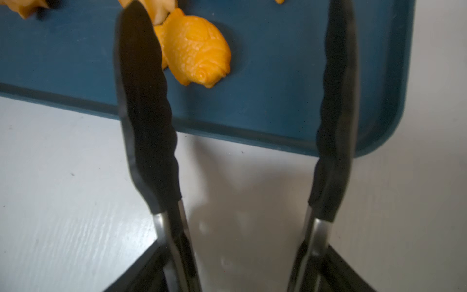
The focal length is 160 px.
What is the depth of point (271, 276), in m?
0.099
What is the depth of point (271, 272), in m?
0.099
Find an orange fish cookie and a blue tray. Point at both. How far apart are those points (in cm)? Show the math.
Orange fish cookie: at (192, 41), depth ≈ 9.6 cm
Blue tray: at (260, 108), depth ≈ 10.6 cm
Gap in the image plane ≈ 5.5 cm
Depth gap = 10.6 − 9.6 = 1.0 cm
Straight-line distance = √(gap in the image plane² + depth gap²) = √(5.5² + 1.0²) = 5.6 cm
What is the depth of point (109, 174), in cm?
11.2
